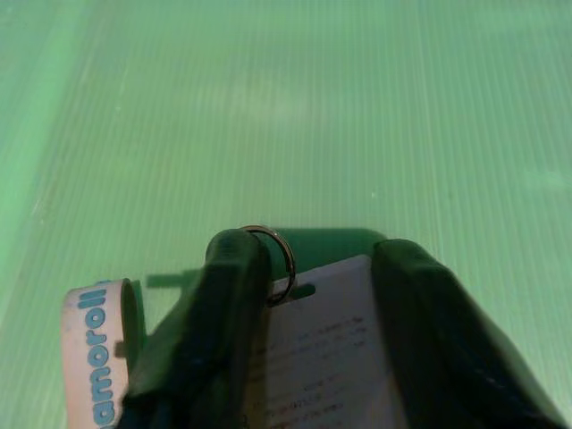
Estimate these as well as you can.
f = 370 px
Which is at a greater distance from the camera, the point at [131, 241] or the point at [101, 34]?
[a] the point at [131, 241]
[b] the point at [101, 34]

[b]

How far away does the point at [73, 219] sit from the point where this was shot?
[a] 24.7 centimetres
[b] 110.3 centimetres
[c] 52.2 centimetres
[d] 11.7 centimetres

[d]

How far are the point at [365, 88] and the point at [88, 233] from each other?
[a] 17.9 centimetres
[b] 10.6 centimetres
[c] 6.3 centimetres
[d] 30.2 centimetres

[b]

Tell me the depth offset from the point at [79, 404] to the point at [88, 233].
[a] 4.1 centimetres
[b] 2.8 centimetres

[b]

Find the depth of the point at [146, 176].
[a] 6.2 centimetres
[b] 12.1 centimetres

[b]

how far is the point at [131, 241] from the point at [73, 219] in real life
[a] 2.2 centimetres
[b] 9.3 centimetres
[c] 4.6 centimetres
[d] 1.1 centimetres

[a]

distance from camera to the point at [365, 88]?
[a] 94.0 centimetres
[b] 25.2 centimetres
[c] 13.0 centimetres
[d] 48.7 centimetres

[c]

